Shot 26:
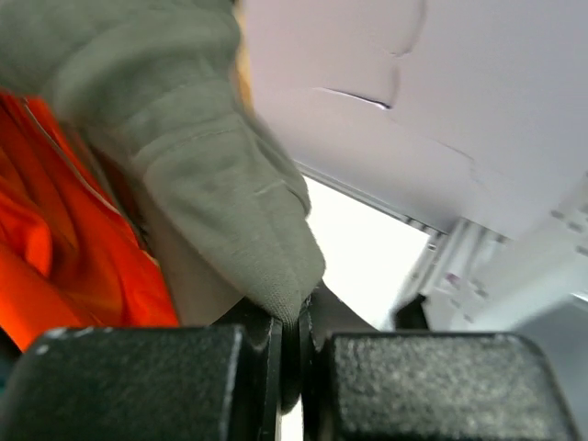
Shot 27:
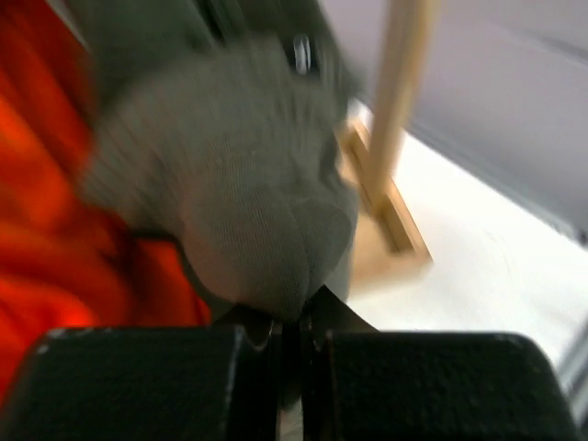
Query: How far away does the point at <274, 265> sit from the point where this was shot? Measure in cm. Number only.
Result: 9.7
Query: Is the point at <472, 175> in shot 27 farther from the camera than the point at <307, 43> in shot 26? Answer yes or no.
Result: no
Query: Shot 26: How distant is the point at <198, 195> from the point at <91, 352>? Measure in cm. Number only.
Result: 10.7
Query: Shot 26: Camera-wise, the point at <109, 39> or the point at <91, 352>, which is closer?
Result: point at <91, 352>
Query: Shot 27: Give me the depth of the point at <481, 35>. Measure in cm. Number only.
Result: 44.9
